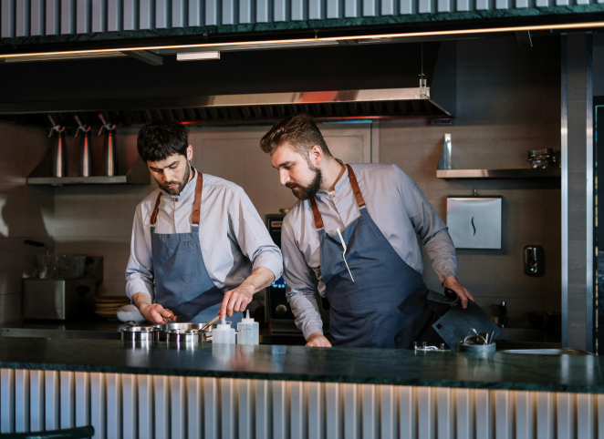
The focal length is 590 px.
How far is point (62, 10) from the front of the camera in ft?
6.05

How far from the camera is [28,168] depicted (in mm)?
4359

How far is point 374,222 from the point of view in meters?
2.47

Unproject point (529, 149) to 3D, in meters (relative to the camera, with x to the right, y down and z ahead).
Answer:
(1.48, -0.45, 3.81)

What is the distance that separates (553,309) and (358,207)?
1990mm

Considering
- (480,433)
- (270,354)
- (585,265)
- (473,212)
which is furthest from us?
(473,212)

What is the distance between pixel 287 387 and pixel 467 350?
0.57 m

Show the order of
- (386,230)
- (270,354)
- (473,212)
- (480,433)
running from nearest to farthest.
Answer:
(480,433) < (270,354) < (386,230) < (473,212)

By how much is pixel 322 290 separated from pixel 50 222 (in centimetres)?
290

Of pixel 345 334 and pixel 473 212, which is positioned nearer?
pixel 345 334

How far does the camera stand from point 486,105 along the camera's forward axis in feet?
12.8

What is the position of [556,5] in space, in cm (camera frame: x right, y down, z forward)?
(68, -58, 157)

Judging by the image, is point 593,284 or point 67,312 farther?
point 67,312

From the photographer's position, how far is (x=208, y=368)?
4.93 ft

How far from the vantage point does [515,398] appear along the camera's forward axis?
4.66ft

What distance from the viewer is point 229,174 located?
4.34 meters

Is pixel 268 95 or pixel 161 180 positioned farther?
pixel 268 95

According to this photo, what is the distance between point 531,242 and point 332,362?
8.73 feet

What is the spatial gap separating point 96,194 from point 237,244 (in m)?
2.40

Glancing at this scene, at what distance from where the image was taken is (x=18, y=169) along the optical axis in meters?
4.25

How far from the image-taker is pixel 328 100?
3211mm

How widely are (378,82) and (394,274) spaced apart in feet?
3.96

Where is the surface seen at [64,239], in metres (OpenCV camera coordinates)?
(-1.87, 0.16, 4.61)
